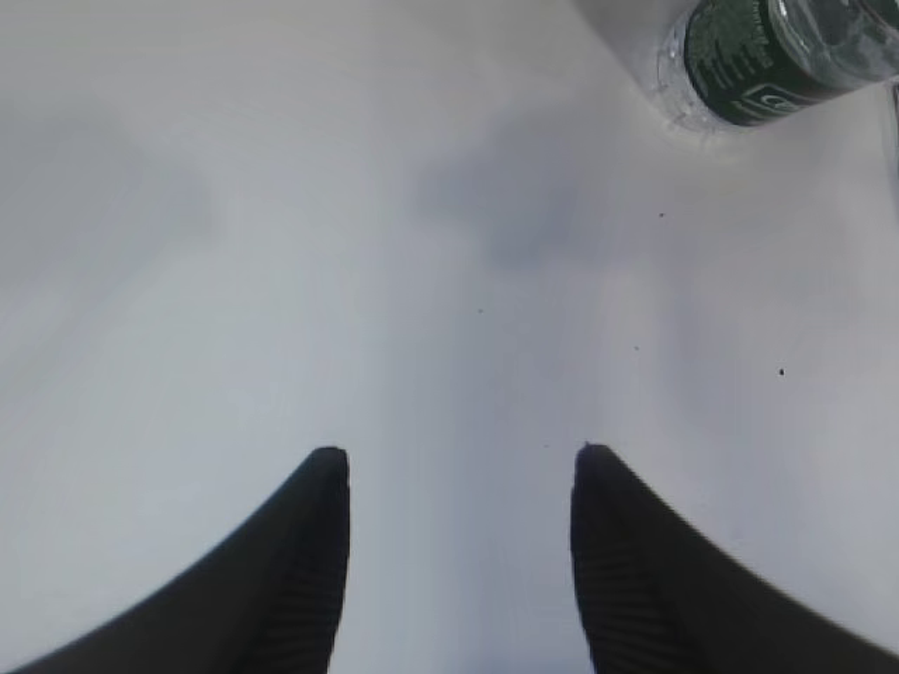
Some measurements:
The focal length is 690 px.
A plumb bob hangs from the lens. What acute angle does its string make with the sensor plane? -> 80°
